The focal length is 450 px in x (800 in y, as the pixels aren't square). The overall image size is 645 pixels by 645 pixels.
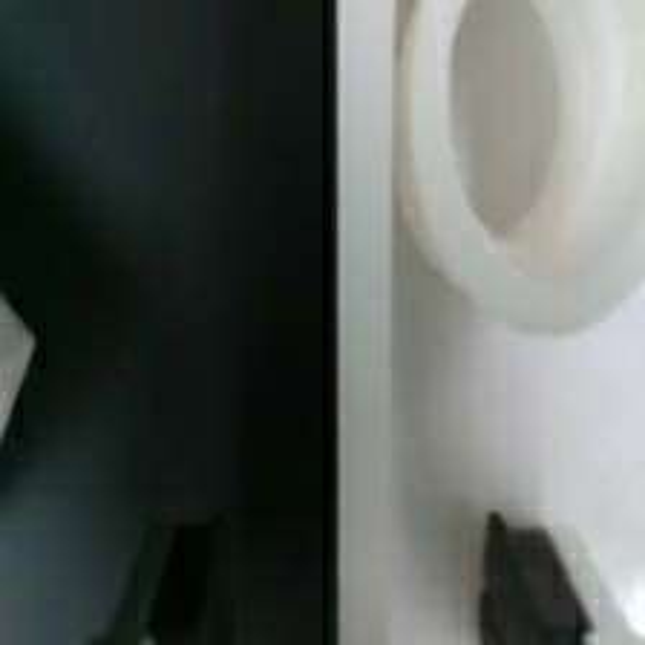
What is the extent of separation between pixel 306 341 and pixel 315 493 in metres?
0.018

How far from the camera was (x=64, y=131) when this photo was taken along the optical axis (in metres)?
0.087

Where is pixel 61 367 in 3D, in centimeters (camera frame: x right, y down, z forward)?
(-5.3, 0.6, 9.2)

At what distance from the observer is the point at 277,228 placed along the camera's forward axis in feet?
0.290

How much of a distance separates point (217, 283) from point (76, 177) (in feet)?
0.096

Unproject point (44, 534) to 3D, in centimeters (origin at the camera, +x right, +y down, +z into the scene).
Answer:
(-5.9, 2.5, 9.5)

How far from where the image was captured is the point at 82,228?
89 millimetres

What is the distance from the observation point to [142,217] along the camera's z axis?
0.089m

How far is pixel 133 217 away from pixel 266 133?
0.090 ft

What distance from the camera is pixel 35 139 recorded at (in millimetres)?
87

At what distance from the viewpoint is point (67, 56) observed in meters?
0.086

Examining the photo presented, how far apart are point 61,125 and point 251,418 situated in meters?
0.048

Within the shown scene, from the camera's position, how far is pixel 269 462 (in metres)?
0.092

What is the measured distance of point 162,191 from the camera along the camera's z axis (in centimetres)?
8.8

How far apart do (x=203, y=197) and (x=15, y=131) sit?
0.036 metres

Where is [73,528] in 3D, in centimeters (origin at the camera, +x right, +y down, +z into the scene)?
(-5.3, 2.5, 9.5)

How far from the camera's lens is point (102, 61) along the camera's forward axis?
86 mm
